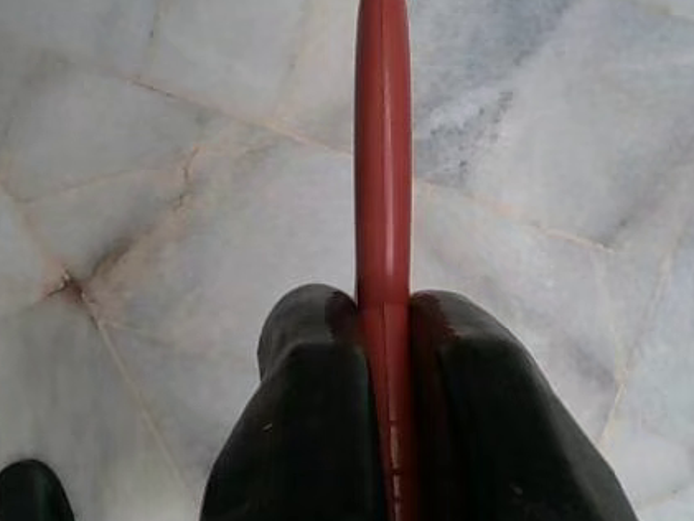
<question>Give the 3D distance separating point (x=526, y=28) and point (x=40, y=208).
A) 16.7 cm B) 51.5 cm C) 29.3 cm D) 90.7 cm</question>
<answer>B)</answer>
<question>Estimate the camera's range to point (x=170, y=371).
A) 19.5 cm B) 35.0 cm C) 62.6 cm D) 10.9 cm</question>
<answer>C)</answer>
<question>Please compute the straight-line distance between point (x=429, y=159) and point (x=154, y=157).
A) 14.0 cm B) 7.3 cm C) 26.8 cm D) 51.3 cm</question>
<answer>C)</answer>
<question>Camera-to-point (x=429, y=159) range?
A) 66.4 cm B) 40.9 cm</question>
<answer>A)</answer>
